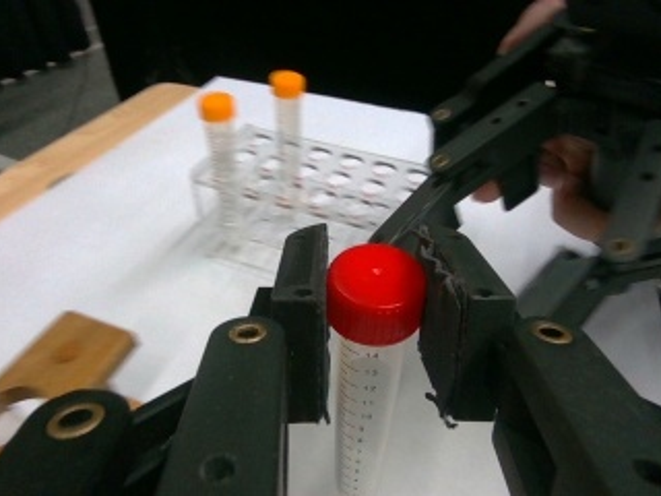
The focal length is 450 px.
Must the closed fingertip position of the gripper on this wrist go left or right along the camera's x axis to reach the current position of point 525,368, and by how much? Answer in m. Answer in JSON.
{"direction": "right", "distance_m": 0.018}

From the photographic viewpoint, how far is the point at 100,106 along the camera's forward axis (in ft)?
6.230

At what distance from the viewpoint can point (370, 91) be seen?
103.6 centimetres

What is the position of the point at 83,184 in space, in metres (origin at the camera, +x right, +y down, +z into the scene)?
(-0.225, -0.057, 0.407)

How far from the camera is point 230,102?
0.269 meters

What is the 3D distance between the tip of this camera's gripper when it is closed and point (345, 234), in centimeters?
17.4

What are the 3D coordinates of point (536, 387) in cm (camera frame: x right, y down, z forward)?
(2.8, 1.9, 6.0)

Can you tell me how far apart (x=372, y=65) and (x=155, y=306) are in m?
0.848

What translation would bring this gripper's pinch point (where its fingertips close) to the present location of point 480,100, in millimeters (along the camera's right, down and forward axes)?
(47, -64, 56)

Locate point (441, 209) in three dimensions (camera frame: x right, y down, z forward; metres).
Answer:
(0.038, -0.013, 0.156)

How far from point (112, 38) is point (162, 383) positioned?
1.360m

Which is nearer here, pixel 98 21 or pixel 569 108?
pixel 569 108

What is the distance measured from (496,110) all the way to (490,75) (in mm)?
17

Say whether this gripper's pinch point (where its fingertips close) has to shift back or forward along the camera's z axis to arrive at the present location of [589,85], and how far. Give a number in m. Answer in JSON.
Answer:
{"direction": "forward", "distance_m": 0.036}

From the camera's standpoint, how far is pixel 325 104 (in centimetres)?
53.4

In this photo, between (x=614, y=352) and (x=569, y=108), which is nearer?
(x=569, y=108)

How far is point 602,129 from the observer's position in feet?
0.519

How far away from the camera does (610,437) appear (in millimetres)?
49

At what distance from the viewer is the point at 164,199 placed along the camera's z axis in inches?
15.50

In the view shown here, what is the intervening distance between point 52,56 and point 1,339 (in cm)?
237.8

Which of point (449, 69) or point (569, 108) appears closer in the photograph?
point (569, 108)

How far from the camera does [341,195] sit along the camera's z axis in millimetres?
285

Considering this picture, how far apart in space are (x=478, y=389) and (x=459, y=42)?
92.0 centimetres

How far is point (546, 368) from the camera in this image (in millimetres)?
61

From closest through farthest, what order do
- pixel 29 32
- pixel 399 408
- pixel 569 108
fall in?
1. pixel 569 108
2. pixel 399 408
3. pixel 29 32

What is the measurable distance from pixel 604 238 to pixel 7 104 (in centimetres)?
236.4

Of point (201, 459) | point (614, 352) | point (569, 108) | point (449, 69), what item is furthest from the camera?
point (449, 69)
